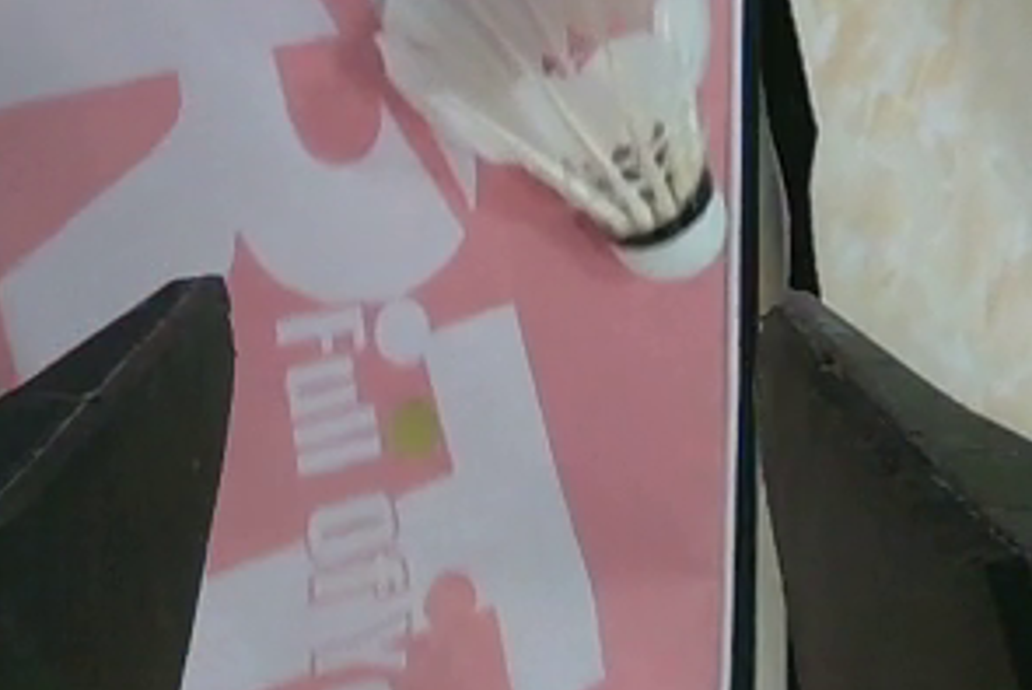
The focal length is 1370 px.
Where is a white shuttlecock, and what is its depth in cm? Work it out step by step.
Location: (547, 29)
Edge pixels: (395, 82), (706, 68)
Span in the image = √((706 - 395)² + (82 - 68)²) = 311 px
Physical span ≈ 5.7 cm
Distance = focal length · physical span / span in the image = 1370 · 5.7 / 311 = 25.1 cm
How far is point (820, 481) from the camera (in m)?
0.120
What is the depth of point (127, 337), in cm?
12.6
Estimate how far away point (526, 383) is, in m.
0.283
